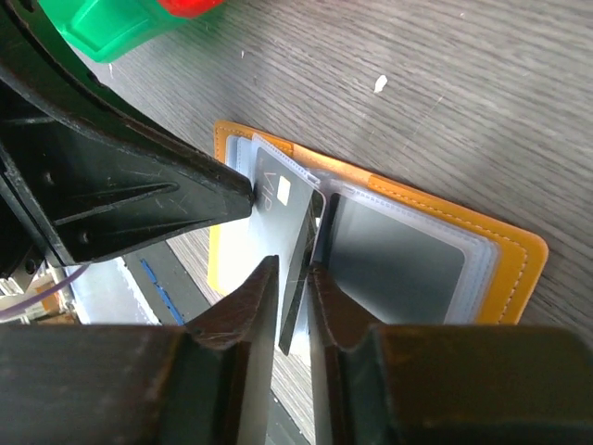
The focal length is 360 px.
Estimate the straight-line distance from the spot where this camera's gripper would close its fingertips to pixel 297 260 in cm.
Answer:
0.8

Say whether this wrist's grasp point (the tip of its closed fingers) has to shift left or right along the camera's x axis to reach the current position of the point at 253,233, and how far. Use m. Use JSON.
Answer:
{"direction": "left", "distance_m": 0.019}

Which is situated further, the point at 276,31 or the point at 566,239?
the point at 276,31

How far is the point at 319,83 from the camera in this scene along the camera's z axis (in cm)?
13.9

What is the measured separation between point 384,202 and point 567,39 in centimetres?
6.2

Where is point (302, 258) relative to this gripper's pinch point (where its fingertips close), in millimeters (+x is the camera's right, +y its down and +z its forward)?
(5, -3, 4)

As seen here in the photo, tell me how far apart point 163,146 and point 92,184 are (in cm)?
3.3

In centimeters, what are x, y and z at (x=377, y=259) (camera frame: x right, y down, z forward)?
(2.8, 1.3, 12.9)

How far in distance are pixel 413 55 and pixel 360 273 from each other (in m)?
0.076

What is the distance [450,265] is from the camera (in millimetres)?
109

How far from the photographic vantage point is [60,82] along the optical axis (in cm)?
12.4

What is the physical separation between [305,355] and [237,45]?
0.157m

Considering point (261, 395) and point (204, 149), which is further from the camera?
point (204, 149)

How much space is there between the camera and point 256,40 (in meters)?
0.161

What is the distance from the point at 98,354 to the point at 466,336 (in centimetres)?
3.4

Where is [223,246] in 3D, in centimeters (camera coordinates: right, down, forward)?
(-4.3, 1.4, 20.8)

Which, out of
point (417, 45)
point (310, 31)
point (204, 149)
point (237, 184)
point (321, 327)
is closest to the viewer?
point (321, 327)

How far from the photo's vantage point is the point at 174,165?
0.479 ft

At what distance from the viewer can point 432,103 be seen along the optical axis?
0.355 ft

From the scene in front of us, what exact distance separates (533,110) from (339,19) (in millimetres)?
71

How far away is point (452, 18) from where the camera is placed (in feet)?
0.323

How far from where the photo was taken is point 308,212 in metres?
0.147

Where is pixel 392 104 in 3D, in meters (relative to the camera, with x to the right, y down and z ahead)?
(0.031, -0.038, 0.118)

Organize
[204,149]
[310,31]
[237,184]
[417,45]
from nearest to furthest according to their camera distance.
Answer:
[417,45] < [310,31] < [237,184] < [204,149]

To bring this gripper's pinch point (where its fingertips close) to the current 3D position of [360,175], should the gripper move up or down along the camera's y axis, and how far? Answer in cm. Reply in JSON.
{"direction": "up", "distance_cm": 3.5}

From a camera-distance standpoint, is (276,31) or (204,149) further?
(204,149)

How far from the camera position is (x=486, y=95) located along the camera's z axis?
96 millimetres
